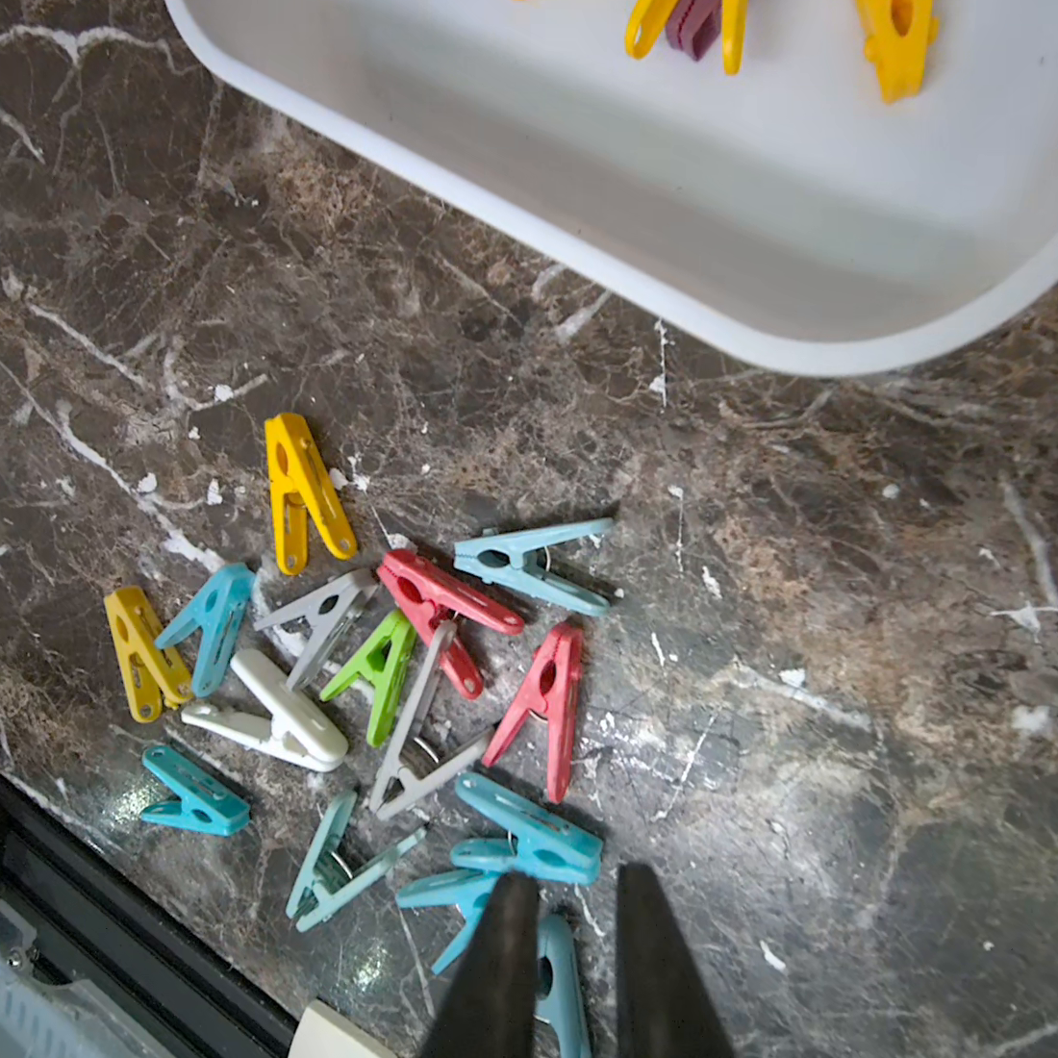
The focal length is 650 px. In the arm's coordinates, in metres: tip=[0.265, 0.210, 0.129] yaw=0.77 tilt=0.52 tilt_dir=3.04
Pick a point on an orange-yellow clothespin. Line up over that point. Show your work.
Orange-yellow clothespin: pixel (894, 37)
Going straight down, the gripper lands at: (707, 681)
Error right in the image ≈ 0.046 m
Error up in the image ≈ 0.162 m
Image right, in the arm's axes = (cos(yaw), sin(yaw)) = (cos(0.77), sin(0.77)) = (0.718, 0.696)
Image up, in the arm's axes = (-sin(yaw), cos(yaw)) = (-0.696, 0.718)
Move = error right × image right + error up × image up = 0.046 × (0.718, 0.696) + 0.162 × (-0.696, 0.718) = (-0.080, 0.148) m
Goal = tip + move = (0.265, 0.210) + (-0.080, 0.148) = (0.185, 0.358) m
Length of the move = √((-0.080)² + 0.148²) = 0.168 m
Lined up already (within 0.02 m)? 0.168 ≥ 0.02, so no
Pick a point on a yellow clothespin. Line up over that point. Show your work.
Yellow clothespin: pixel (156, 673)
Going straight down, the gripper lands at: (707, 681)
Error right in the image ≈ -0.230 m
Error up in the image ≈ -0.019 m
Image right, in the arm's axes = (cos(yaw), sin(yaw)) = (cos(0.77), sin(0.77)) = (0.718, 0.696)
Image up, in the arm's axes = (-sin(yaw), cos(yaw)) = (-0.696, 0.718)
Move = error right × image right + error up × image up = -0.230 × (0.718, 0.696) + (-0.019) × (-0.696, 0.718) = (-0.152, -0.174) m
Goal = tip + move = (0.265, 0.210) + (-0.152, -0.174) = (0.113, 0.036) m
Length of the move = √((-0.152)² + (-0.174)²) = 0.231 m
Lined up already (within 0.02 m)? 0.231 ≥ 0.02, so no
